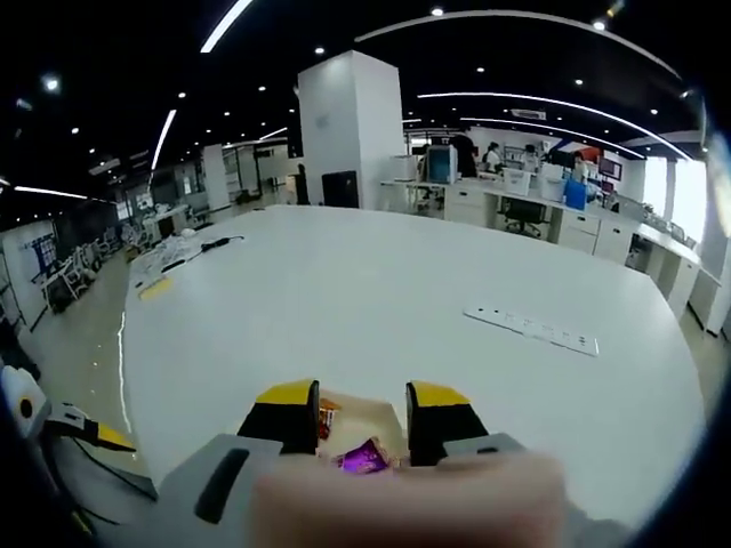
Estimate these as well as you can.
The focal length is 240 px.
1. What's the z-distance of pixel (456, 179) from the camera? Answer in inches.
about 87.6 in
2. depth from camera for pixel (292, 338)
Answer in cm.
about 40.0 cm
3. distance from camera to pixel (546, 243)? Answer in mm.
about 720 mm
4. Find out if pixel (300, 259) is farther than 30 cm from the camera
yes
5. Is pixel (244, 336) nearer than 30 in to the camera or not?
yes
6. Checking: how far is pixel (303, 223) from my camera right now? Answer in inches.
about 43.7 in
